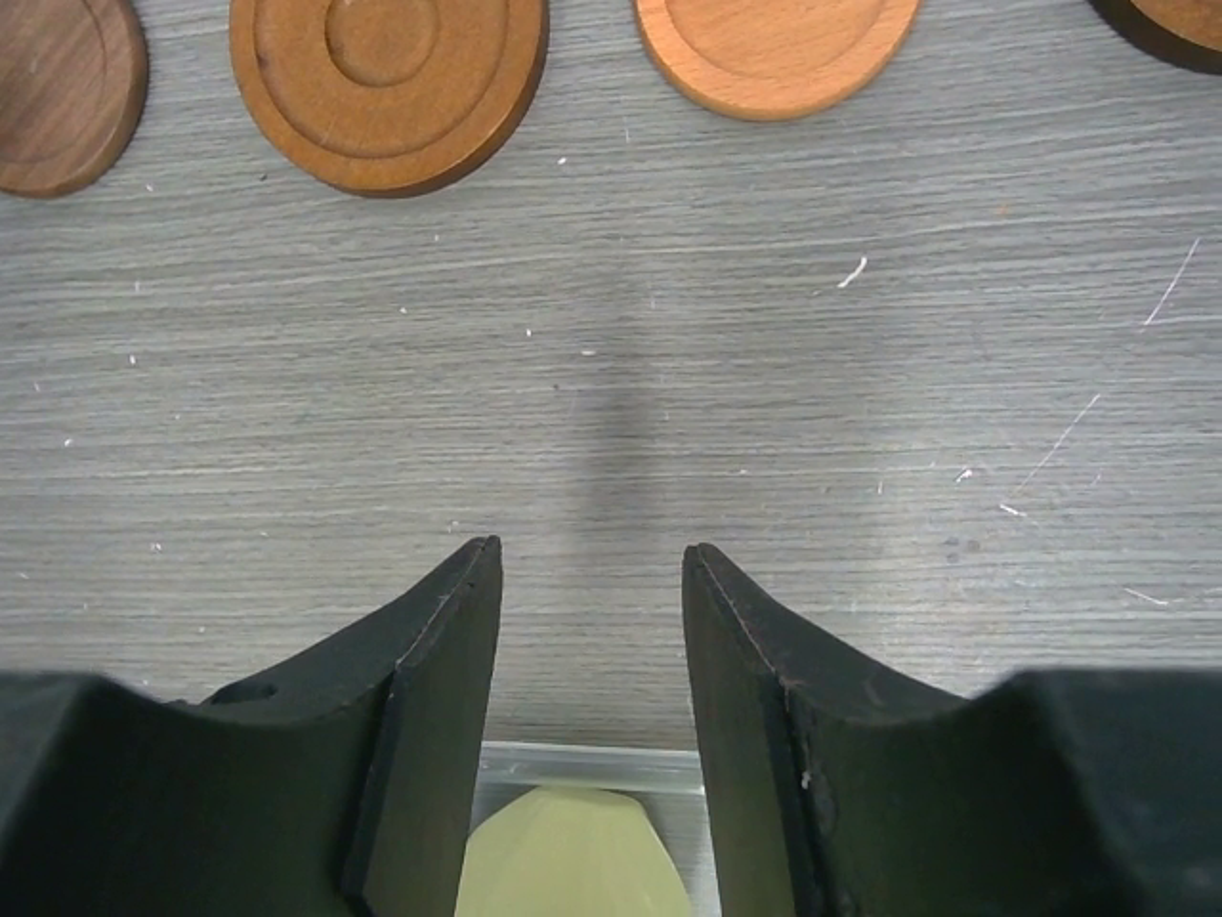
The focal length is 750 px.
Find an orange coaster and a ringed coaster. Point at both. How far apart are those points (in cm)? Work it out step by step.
Orange coaster: at (774, 42), depth ≈ 23.0 cm
Ringed coaster: at (388, 77), depth ≈ 25.0 cm
Offset in the image plane ≈ 12.5 cm
Depth offset = 25.0 - 23.0 = 2.0 cm
Total distance = √(offset in the image plane² + depth offset²) = √(12.5² + 2.0²) = 12.7 cm
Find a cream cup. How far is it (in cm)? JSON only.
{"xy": [564, 860], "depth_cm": 21.8}
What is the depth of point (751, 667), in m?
0.082
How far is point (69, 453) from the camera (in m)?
0.284
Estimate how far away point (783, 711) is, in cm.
6.8
